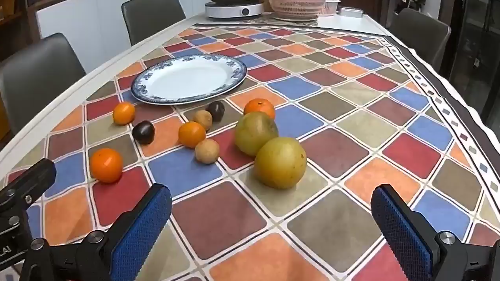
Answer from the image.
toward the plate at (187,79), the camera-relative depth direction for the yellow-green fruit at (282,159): farther
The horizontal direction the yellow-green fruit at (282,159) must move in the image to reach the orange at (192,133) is left.
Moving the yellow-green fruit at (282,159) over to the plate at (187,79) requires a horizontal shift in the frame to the left.
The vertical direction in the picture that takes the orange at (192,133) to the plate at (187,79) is up.
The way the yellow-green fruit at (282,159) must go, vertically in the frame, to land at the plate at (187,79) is up.
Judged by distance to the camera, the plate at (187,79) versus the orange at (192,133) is farther.
